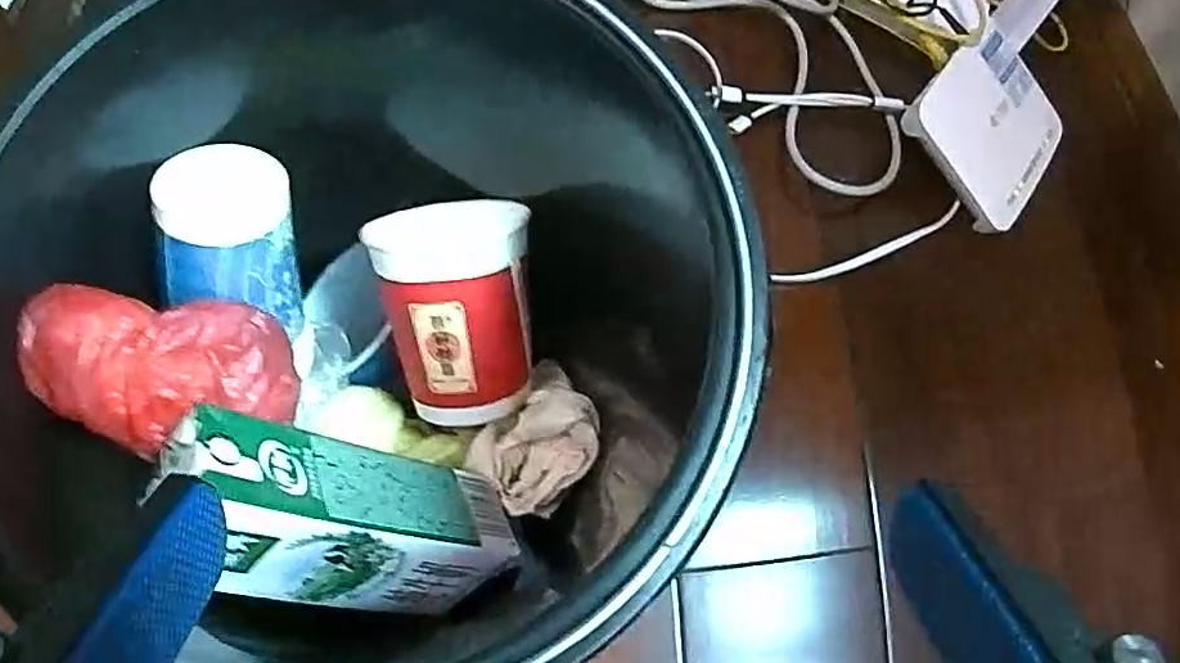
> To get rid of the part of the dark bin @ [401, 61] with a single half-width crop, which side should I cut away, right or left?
left
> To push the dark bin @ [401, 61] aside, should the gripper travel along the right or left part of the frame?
left
